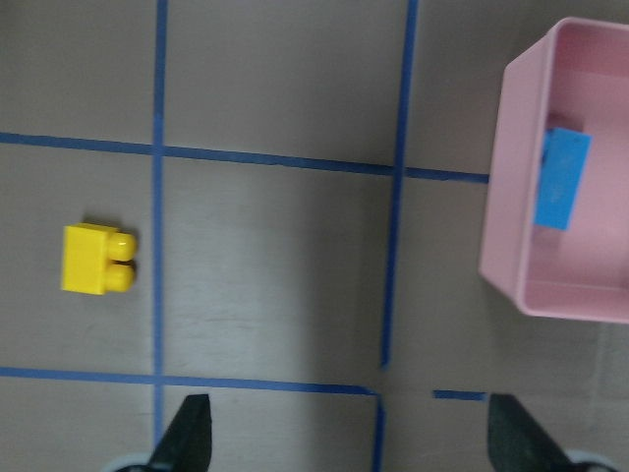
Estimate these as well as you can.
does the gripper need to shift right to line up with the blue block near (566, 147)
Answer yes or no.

Yes.

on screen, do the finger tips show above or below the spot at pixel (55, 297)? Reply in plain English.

The finger tips appear below the spot at pixel (55, 297) in the camera image.

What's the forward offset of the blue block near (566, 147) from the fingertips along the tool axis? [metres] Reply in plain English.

In the gripper's forward direction, the gap from the tips to the blue block near (566, 147) measures 0.288 metres.

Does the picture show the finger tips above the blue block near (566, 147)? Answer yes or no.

No.

